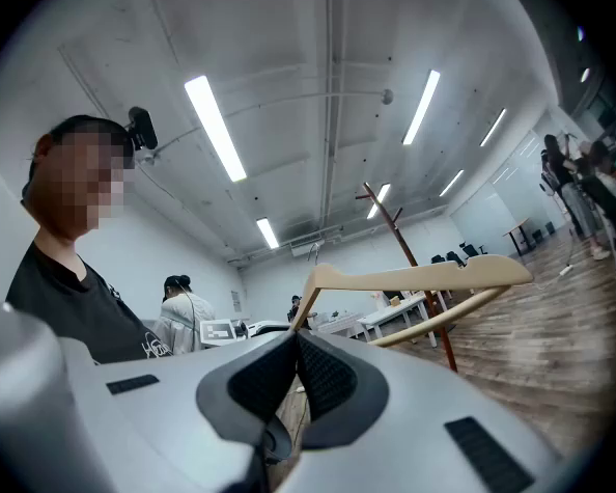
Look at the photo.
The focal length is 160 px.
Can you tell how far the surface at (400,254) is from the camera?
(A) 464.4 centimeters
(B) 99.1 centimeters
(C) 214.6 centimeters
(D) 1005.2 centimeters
A
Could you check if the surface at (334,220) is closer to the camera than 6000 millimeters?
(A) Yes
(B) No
A
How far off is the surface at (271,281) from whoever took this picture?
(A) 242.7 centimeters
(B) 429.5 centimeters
B
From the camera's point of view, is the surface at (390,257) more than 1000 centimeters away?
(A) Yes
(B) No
B
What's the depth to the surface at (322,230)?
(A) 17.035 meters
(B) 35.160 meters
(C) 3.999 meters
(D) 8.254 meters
C
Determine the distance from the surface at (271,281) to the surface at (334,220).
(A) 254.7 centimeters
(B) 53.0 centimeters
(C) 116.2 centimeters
A
